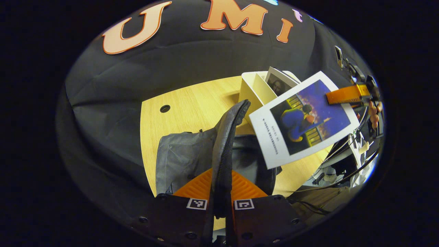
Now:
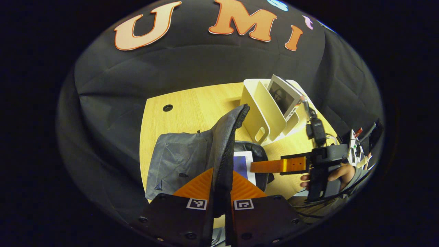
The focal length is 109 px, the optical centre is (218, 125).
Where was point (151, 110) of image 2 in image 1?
[148, 112]
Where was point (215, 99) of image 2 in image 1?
[213, 95]
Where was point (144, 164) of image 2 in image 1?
[149, 169]
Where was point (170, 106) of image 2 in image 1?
[168, 106]
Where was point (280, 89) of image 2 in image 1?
[278, 80]
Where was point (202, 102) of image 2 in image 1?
[200, 100]
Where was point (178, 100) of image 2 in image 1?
[174, 99]
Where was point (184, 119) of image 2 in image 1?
[183, 119]
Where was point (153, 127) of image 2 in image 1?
[152, 129]
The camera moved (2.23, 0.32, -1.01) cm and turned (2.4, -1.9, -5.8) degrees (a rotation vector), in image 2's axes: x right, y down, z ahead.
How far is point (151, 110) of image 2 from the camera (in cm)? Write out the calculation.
In image 1: (148, 112)
Lens distortion: too large to triangulate
Estimated depth ~ 51.4 cm
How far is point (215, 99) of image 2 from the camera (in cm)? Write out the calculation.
In image 1: (213, 95)
Lens distortion: too large to triangulate
Estimated depth ~ 58.3 cm
